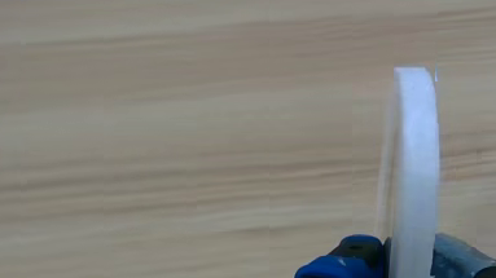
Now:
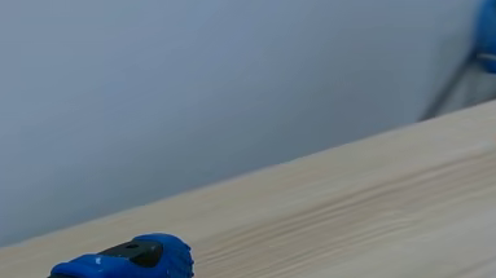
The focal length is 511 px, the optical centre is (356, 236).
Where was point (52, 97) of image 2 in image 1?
out of view
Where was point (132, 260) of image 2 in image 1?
on the gripper
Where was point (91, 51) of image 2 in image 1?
out of view
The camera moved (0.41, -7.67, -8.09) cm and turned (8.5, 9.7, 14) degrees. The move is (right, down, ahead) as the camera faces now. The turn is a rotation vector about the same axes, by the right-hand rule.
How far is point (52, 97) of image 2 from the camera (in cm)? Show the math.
Match in image 1: out of view, so can't triangulate
Estimated depth ≈ 53.1 cm
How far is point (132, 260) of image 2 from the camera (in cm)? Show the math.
Match in image 1: it moves with the camera, so can't triangulate
Estimated depth ≈ 9.3 cm
